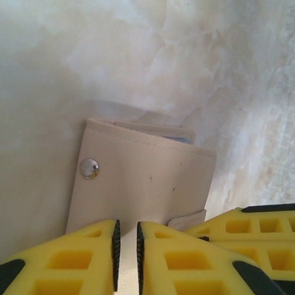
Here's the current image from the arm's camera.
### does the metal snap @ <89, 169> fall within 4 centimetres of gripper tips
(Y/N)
Y

